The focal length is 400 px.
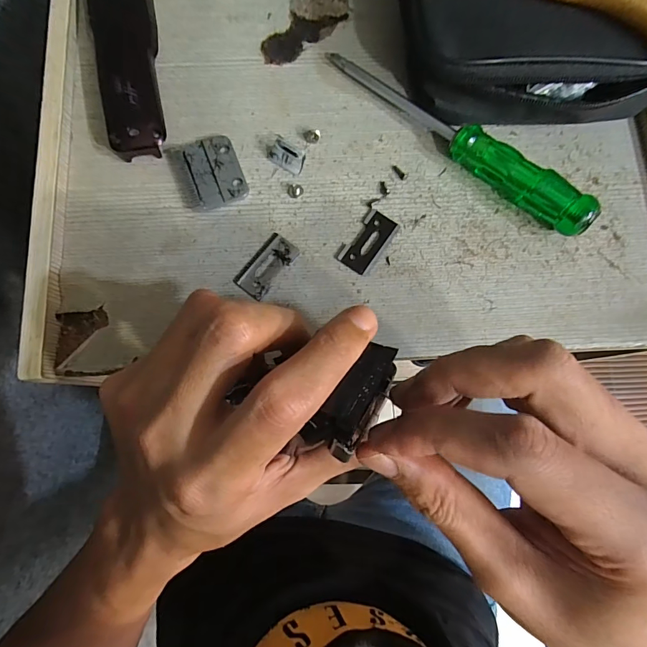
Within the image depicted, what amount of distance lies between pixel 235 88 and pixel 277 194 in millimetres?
81

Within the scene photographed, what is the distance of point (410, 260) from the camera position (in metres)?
0.245

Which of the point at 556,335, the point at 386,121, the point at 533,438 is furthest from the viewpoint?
the point at 386,121

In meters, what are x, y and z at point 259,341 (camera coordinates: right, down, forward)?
(-0.021, 0.006, 0.133)

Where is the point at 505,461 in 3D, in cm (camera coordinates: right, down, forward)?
(5.1, 3.9, 11.2)

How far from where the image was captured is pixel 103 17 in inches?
10.23

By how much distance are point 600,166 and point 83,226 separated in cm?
32.9

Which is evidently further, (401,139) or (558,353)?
(401,139)

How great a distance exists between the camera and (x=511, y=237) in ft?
0.812

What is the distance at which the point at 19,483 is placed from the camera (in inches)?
19.58

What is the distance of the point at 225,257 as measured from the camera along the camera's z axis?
24.3 centimetres

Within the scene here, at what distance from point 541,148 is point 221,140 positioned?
20.7 cm

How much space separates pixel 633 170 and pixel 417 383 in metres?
0.229

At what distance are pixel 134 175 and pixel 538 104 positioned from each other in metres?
0.249

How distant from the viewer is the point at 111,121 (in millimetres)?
240

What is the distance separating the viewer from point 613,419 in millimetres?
123

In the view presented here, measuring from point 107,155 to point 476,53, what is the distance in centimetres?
22.8

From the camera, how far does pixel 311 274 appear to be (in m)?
0.243

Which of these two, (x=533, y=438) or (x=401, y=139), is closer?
(x=533, y=438)

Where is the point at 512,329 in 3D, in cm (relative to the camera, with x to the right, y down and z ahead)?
(11.3, 0.4, 23.7)

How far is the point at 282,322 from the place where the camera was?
14.4cm

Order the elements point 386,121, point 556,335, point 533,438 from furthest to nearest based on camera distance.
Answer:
point 386,121 → point 556,335 → point 533,438
